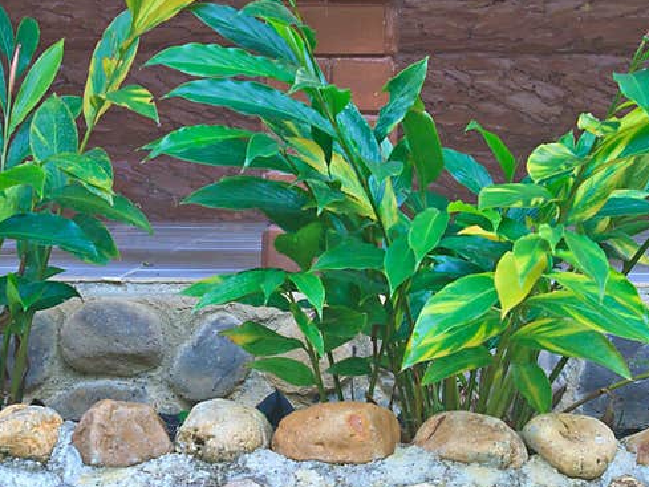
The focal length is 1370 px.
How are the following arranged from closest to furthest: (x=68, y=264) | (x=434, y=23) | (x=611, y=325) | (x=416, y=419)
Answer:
(x=611, y=325)
(x=416, y=419)
(x=68, y=264)
(x=434, y=23)

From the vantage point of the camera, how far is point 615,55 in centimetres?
537

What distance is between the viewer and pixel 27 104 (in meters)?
2.65

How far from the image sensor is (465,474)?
2.40 meters

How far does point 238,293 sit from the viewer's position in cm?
237

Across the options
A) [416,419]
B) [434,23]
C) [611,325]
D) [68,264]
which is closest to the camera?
[611,325]

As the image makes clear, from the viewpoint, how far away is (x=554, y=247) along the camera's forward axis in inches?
86.6

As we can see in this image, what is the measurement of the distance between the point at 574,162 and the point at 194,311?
0.79 m

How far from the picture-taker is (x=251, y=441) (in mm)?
2438

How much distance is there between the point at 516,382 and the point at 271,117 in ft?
2.12

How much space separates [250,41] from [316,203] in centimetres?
31

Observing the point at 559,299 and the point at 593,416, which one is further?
the point at 593,416

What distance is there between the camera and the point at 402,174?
2.66 meters

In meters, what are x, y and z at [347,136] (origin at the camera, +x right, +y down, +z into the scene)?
(0.04, -0.19, 2.38)

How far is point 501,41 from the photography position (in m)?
5.33

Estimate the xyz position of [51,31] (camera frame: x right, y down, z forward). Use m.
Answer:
(-1.04, -0.81, 5.21)

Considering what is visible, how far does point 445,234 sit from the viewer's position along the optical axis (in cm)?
251

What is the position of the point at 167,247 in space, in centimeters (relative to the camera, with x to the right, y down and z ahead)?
(-44, 1, 388)

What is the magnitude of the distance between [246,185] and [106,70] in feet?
1.26

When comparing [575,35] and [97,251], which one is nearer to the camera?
[97,251]

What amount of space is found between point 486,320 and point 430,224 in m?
0.18

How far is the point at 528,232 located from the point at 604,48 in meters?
3.15

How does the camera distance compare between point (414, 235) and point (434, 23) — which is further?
point (434, 23)
